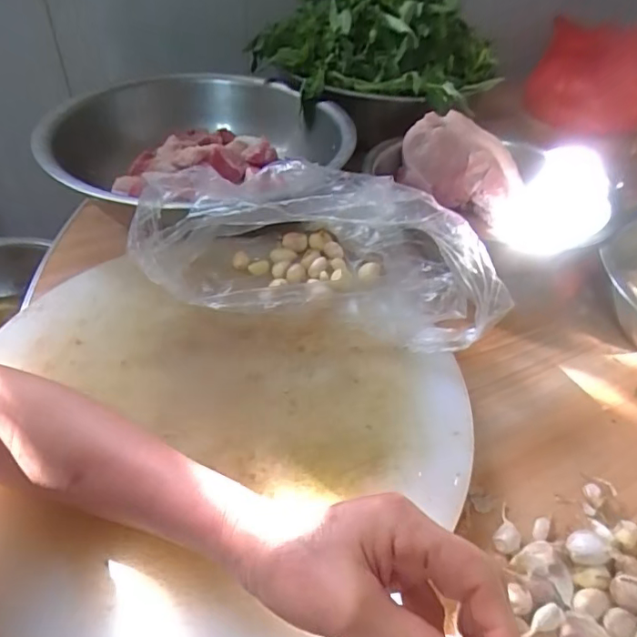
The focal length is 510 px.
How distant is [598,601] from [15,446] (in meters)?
0.39

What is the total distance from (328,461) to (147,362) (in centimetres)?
18.6

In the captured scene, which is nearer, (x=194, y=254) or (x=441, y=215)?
(x=441, y=215)

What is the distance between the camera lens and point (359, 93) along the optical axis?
64.3 cm

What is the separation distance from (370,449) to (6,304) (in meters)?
0.70

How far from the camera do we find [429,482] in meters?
0.38

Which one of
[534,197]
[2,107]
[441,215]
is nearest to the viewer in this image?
[441,215]

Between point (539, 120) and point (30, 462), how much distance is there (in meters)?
0.89

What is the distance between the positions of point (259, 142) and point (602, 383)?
0.46m

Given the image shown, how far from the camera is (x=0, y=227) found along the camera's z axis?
990 mm

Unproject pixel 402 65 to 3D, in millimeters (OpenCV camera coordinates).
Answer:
(110, -331, 668)

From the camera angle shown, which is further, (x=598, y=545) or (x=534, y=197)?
(x=534, y=197)

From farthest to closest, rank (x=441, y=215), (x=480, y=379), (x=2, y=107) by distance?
(x=2, y=107)
(x=480, y=379)
(x=441, y=215)

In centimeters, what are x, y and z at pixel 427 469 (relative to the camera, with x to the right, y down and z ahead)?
(8.1, 11.3, 38.2)

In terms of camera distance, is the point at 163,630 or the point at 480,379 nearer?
the point at 163,630

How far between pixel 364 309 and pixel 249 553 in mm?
271

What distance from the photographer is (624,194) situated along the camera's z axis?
0.70 metres

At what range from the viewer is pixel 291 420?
0.41 m

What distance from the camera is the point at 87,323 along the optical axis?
48.6 cm

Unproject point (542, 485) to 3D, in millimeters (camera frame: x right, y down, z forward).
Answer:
(180, 134, 410)

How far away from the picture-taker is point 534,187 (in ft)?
2.29

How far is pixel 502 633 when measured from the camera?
0.712 feet

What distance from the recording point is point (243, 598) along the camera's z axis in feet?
1.03
